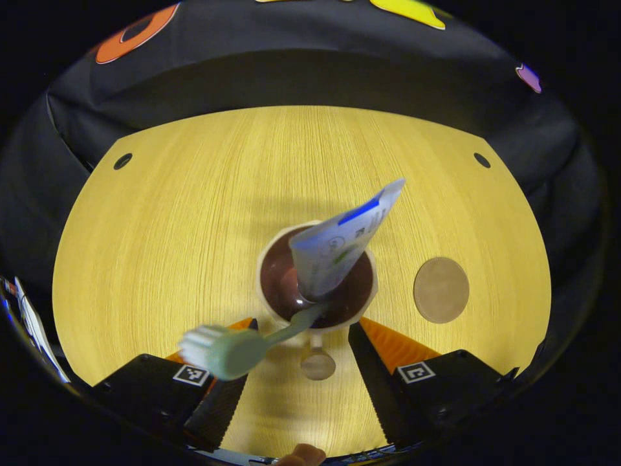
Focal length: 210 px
what's the real distance the spot at pixel (443, 156) to the spot at pixel (151, 278)
I need it in cm. Digits only.
54.2

Depth reading at the spot at pixel (151, 278) in cm? Digits only.
19.6

The spot at pixel (373, 174): less than 18 cm from camera? Reply YES or NO.
NO.

Depth of the spot at pixel (156, 341) from the viewer in cm? Digits only.
16.2

How far back from the lens is the spot at pixel (407, 303) in cm? Digits only.
21.0

Less than 10 cm between the lens and the spot at pixel (167, 171)? Reply YES or NO.
NO.

